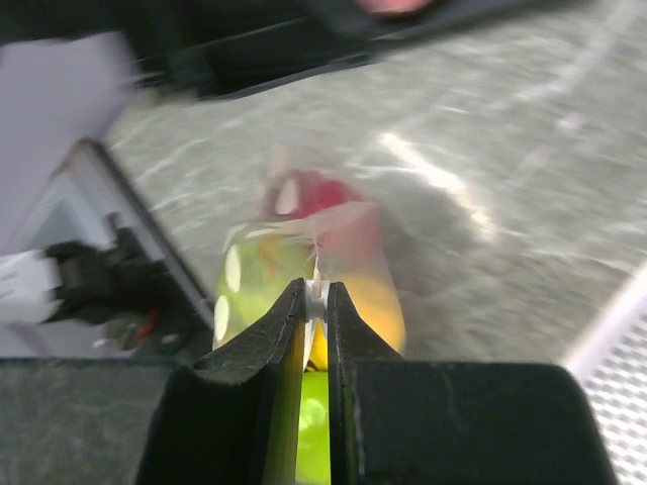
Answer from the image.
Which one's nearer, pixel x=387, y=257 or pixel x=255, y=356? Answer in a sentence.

Pretty sure it's pixel x=255, y=356.

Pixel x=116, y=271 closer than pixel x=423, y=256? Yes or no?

No

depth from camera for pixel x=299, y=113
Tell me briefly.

Maybe 492 mm.

